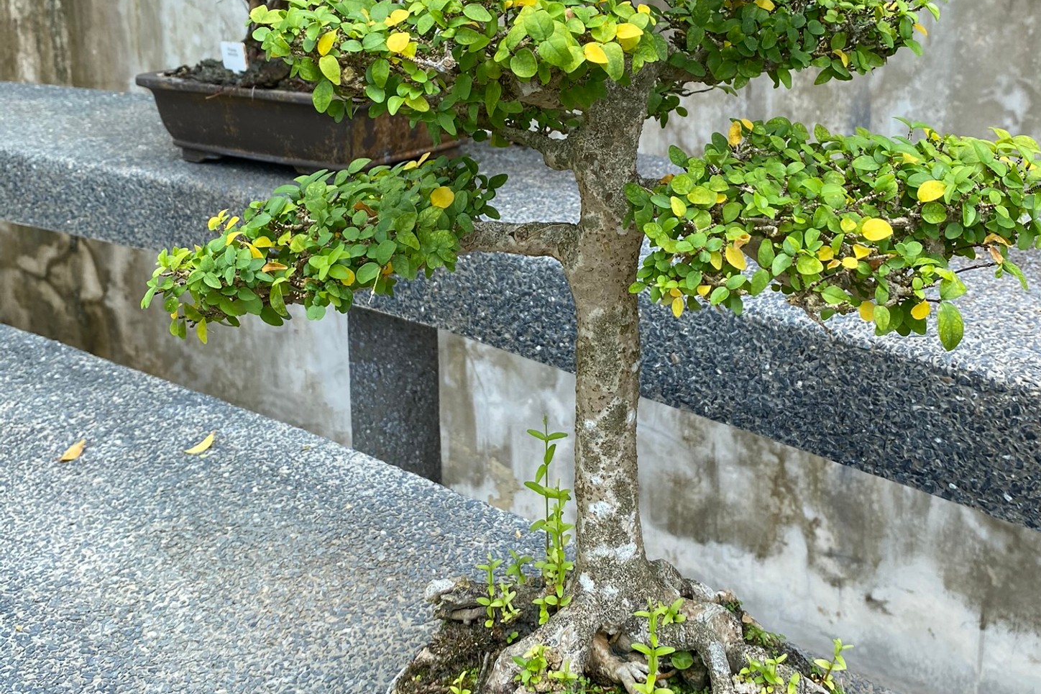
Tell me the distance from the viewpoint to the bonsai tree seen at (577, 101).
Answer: 0.77 m
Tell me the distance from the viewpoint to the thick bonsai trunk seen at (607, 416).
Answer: 0.89 m
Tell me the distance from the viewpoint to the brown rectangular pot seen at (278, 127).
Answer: 1.64 m
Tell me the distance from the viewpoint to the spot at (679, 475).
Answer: 2.25 m
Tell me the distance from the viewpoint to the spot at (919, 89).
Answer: 1.82 m
